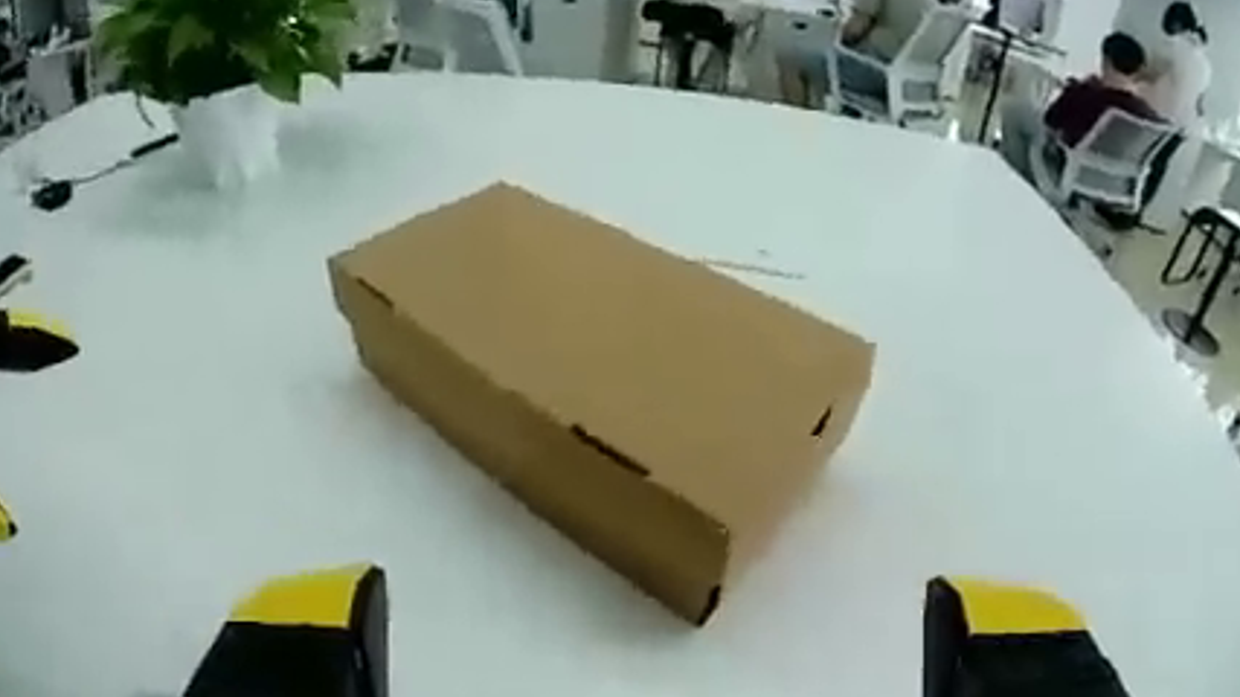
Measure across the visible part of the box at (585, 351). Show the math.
Physical span ≈ 16.2 cm
Opposite edges: (498, 477), (656, 251)
Span in pixels = √((656 - 498)² + (477 - 251)²) = 276 px
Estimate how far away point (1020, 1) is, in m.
2.722
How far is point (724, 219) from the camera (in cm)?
63.7
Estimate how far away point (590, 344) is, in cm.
30.0
